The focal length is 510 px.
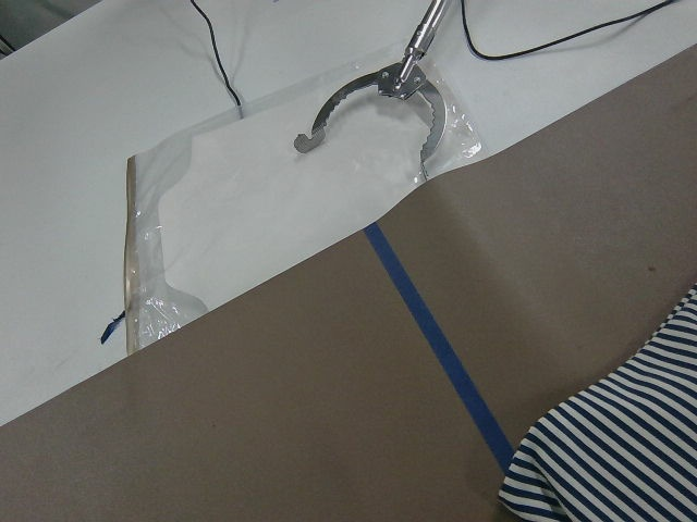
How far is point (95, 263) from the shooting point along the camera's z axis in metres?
0.54

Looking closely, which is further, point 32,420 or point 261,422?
point 32,420

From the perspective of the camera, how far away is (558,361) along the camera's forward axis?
0.27m

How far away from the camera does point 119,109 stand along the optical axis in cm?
65.3

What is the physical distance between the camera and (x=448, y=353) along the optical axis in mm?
286

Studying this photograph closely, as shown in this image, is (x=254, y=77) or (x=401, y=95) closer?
(x=401, y=95)

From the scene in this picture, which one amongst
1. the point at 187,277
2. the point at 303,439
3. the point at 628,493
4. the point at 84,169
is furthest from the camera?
the point at 84,169

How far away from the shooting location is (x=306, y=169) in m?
0.51

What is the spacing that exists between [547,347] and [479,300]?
45 mm

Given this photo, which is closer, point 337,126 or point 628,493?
point 628,493

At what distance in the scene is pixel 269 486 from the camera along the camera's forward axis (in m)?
0.28

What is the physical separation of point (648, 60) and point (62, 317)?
0.62 m

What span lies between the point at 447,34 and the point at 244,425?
46.0 centimetres

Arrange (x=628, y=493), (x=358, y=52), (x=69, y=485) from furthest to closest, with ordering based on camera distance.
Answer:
(x=358, y=52) → (x=69, y=485) → (x=628, y=493)

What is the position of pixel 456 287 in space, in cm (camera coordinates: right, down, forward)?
(6.4, 1.4, 30.3)

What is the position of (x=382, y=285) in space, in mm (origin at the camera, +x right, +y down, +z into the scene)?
(21, 13, 317)

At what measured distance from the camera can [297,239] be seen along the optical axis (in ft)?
1.55

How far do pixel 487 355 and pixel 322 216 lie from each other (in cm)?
24.1

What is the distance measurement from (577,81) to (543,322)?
30.2cm

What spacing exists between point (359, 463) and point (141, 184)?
428 millimetres

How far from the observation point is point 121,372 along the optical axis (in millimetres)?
342

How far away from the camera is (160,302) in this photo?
47.6cm

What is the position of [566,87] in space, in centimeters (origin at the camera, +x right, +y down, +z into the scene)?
(20.4, -16.6, 47.5)
